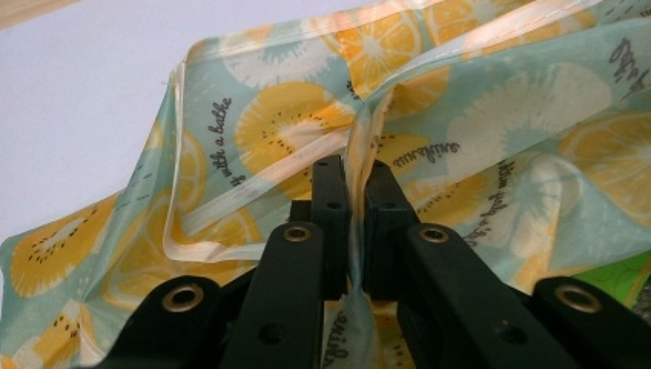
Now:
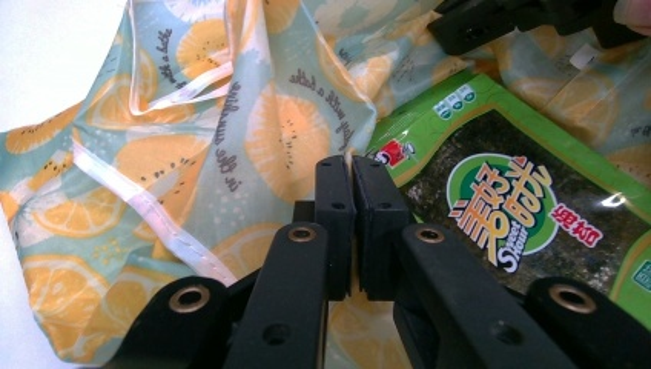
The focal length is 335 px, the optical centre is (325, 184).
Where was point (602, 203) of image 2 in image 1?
out of view
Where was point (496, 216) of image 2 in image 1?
out of view
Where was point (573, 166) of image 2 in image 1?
out of view
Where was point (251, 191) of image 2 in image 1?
out of view
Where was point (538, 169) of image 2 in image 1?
out of view
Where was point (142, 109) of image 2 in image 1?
[184, 231]
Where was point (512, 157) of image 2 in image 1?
out of view
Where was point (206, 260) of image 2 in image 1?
out of view
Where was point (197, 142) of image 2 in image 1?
hidden
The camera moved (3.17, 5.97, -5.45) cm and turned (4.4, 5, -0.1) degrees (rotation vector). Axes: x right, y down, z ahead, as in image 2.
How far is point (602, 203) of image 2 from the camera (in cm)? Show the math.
In image 1: out of view, so can't triangulate
Depth ≈ 14.9 cm
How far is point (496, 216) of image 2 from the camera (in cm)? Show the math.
In image 1: out of view, so can't triangulate
Depth ≈ 14.5 cm
